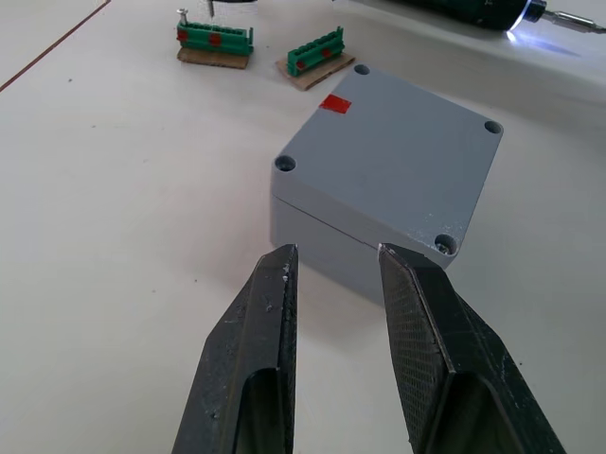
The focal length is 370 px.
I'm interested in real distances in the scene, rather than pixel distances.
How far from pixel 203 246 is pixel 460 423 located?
0.426 ft

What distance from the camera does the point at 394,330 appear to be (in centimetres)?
8.5

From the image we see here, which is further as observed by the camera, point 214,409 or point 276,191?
point 276,191

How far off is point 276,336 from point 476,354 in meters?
0.033

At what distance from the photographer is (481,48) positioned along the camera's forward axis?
0.281 m

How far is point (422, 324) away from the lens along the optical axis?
6.7 cm

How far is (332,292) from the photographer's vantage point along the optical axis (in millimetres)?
161

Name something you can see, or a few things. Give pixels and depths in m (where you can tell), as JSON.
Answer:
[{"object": "box lid", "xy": [396, 156], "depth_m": 0.140}, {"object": "electric screwdriver", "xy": [454, 12]}]

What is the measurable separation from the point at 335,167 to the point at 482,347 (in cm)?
8.5

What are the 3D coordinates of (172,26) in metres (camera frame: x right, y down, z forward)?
(-0.089, -0.138, 0.254)

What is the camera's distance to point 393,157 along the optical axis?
140 millimetres

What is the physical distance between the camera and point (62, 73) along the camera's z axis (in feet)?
0.718

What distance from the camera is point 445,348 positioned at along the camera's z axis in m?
0.061

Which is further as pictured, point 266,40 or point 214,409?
point 266,40

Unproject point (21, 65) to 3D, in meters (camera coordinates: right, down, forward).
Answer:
(-0.167, -0.096, 0.218)

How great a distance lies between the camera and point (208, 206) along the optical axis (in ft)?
0.586

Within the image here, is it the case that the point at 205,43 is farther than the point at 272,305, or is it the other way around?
the point at 205,43

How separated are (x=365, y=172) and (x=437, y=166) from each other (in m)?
0.029
